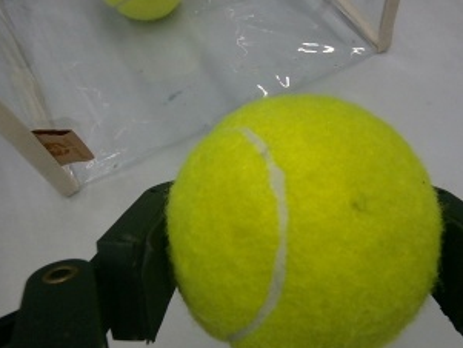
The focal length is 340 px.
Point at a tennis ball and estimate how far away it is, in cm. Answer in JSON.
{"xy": [303, 211], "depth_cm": 6.1}
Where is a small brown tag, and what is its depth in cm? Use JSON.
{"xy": [60, 140], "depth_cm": 16.5}
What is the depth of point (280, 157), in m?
0.06
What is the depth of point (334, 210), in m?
0.06
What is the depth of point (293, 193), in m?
0.06
